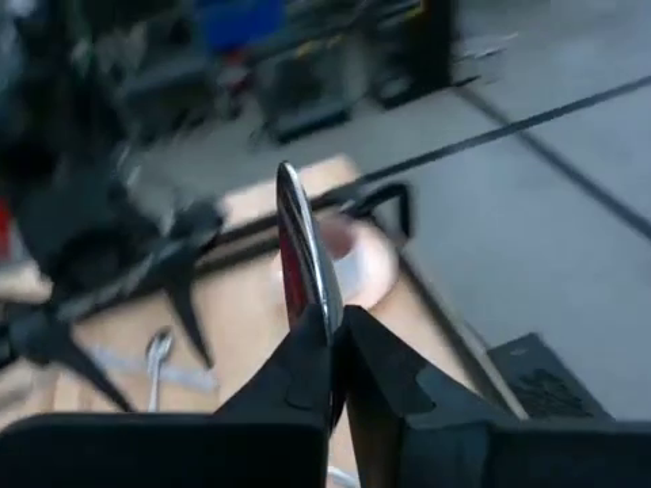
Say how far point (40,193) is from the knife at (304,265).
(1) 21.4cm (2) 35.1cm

1

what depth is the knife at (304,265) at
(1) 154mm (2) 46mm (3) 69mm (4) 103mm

4

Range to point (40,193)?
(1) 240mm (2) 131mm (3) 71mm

1

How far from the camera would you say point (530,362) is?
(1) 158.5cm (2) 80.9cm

2

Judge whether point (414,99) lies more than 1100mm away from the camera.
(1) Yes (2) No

1

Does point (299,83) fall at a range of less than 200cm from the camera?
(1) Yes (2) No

2

